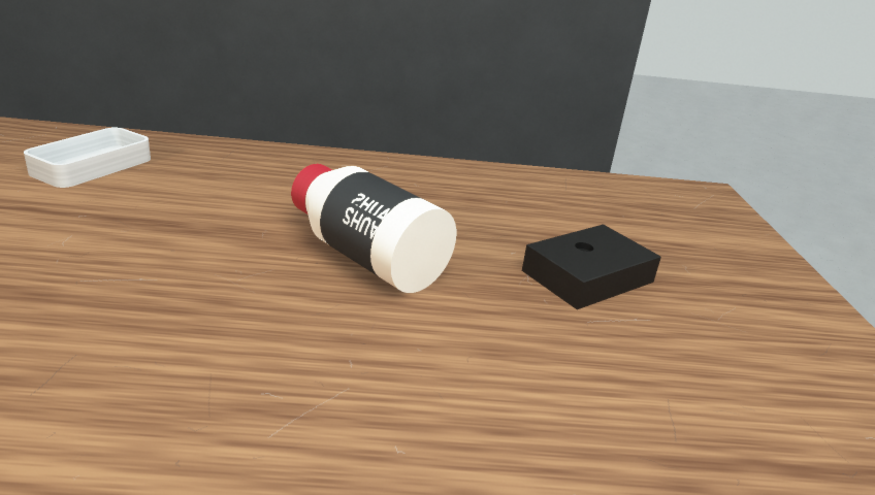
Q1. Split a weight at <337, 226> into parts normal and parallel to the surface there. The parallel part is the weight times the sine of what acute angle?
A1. roughly 82 deg

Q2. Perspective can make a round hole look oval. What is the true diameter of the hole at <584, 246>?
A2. roughly 1.1cm

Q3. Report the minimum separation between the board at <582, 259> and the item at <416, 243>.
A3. roughly 4.3cm

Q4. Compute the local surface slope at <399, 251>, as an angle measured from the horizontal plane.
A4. roughly 89 deg

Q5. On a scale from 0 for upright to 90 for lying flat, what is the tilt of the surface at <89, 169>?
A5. roughly 0 deg

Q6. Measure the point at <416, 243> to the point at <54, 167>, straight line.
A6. roughly 24.2cm

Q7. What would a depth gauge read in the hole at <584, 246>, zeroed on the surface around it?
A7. roughly 0.4cm

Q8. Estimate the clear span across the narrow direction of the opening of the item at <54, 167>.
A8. roughly 3.4cm

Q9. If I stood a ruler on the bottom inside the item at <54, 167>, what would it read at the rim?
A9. roughly 1.3cm

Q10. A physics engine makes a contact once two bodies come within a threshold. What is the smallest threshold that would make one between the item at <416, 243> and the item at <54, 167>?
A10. roughly 14.1cm

